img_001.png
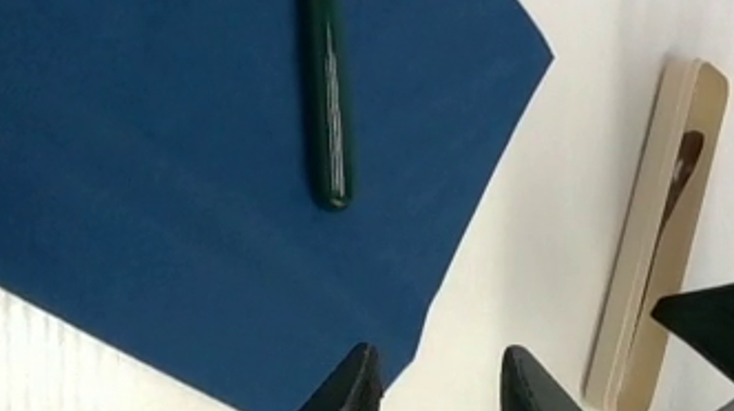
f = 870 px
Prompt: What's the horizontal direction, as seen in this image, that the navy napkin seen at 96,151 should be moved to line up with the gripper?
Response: right

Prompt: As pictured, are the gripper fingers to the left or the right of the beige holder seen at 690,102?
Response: left

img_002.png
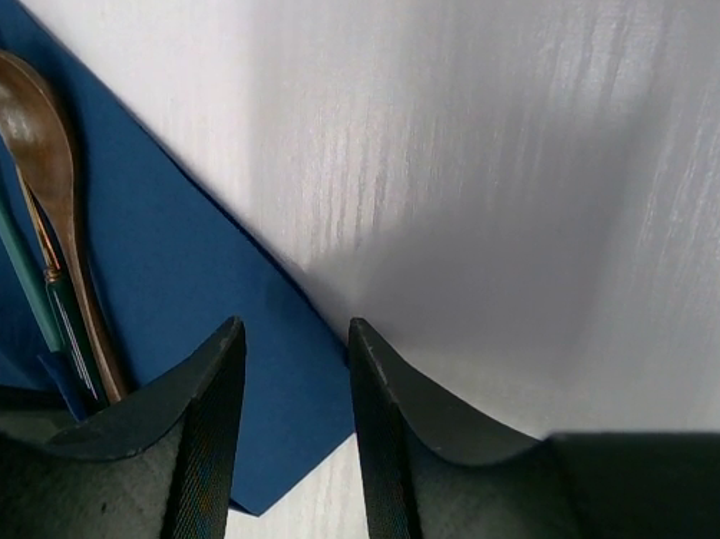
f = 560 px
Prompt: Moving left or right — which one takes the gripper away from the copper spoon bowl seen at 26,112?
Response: right

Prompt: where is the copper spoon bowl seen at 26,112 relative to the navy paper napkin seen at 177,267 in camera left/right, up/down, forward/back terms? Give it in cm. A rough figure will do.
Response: left: 4cm, up: 5cm, back: 1cm

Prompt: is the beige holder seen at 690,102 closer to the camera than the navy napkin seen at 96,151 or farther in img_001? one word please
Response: farther

